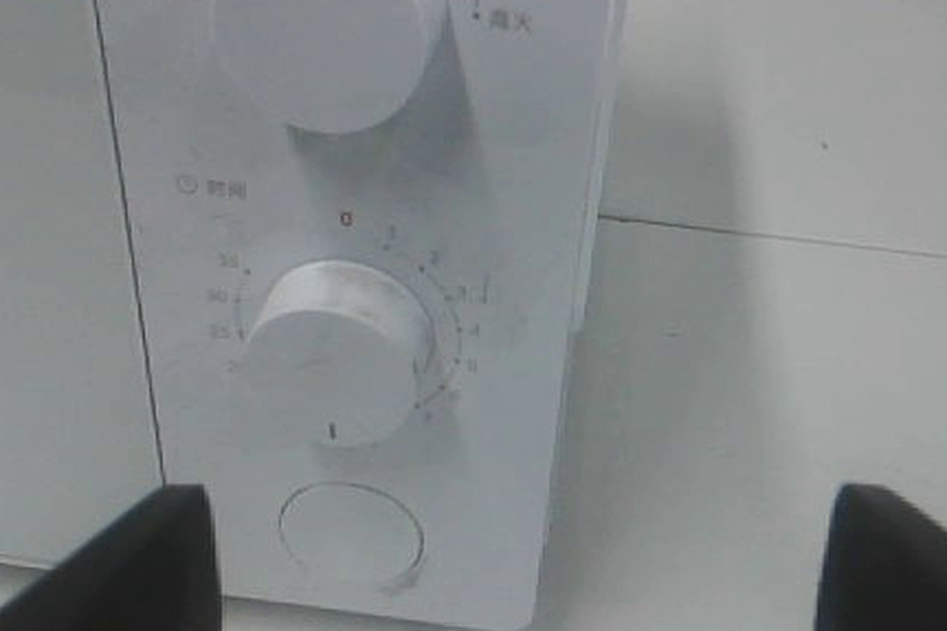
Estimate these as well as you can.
1. Is the microwave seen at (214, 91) right of the gripper or left of it? Reply in plain English.
Should be left.
2. Please estimate how far the microwave lies ahead of the gripper tips along its pointing axis. Use centimeters. Reply in plain English.
About 11 centimetres along the axis.
